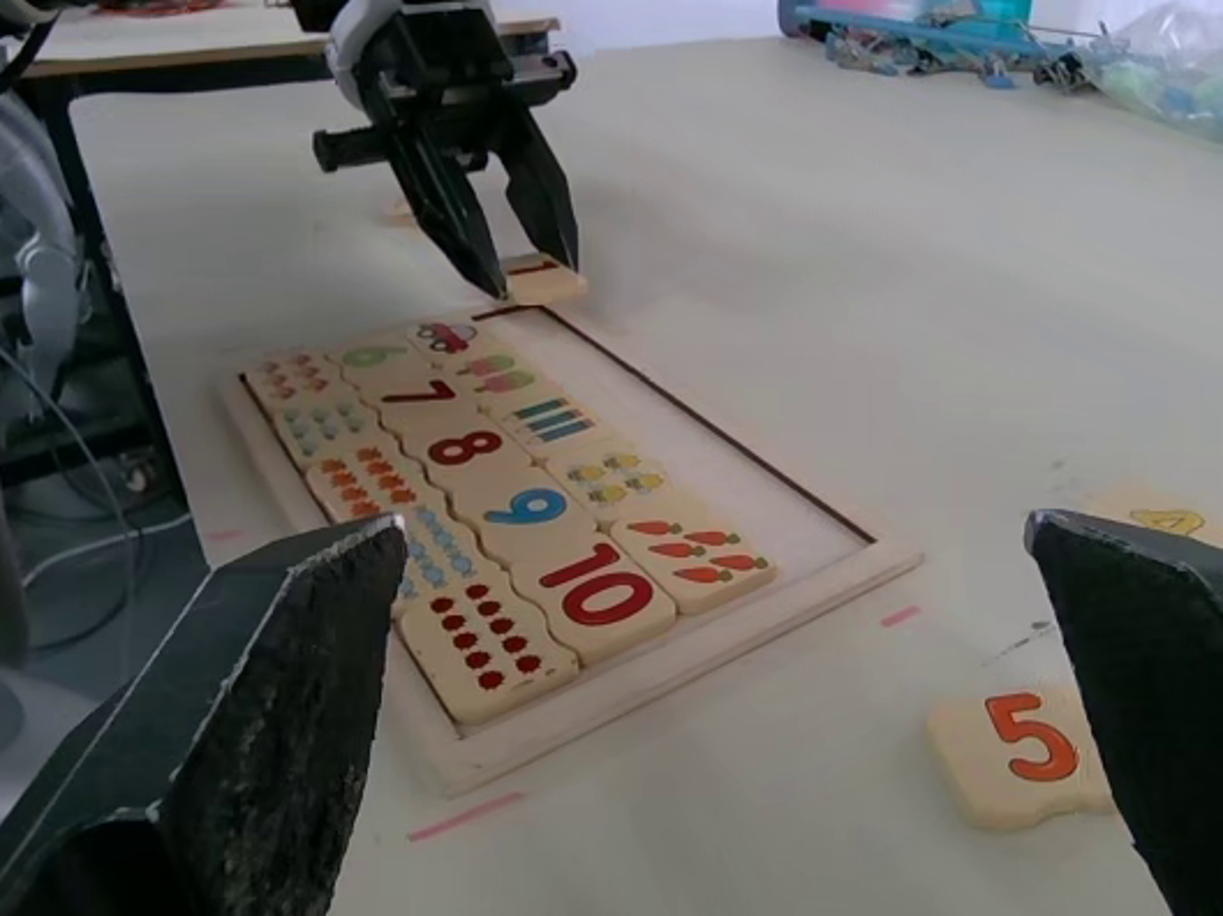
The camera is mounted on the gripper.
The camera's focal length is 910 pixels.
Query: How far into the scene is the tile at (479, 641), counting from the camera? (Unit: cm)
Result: About 19.4 centimetres
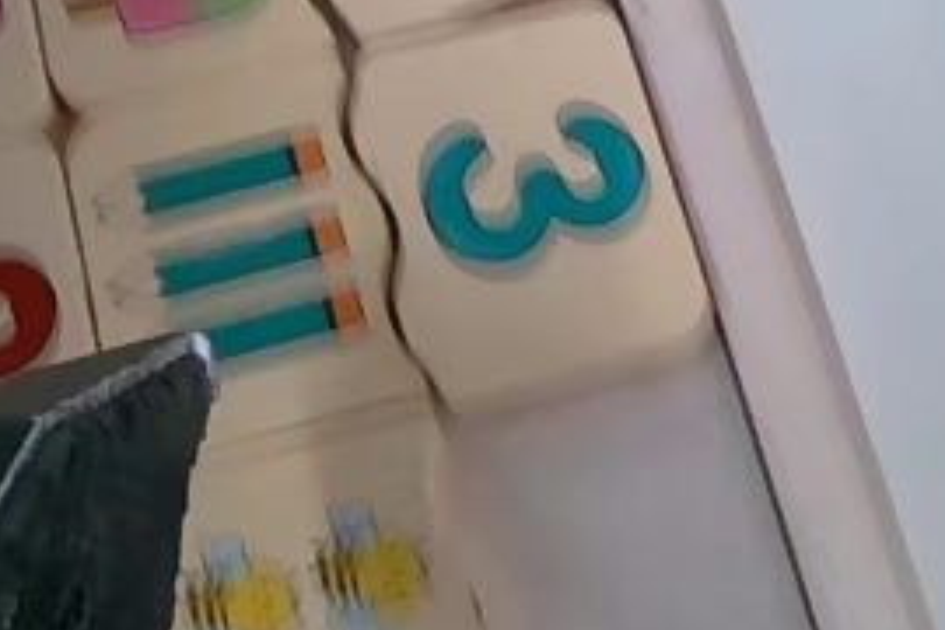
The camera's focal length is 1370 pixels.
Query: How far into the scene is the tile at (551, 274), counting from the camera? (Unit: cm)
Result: About 12.7 centimetres
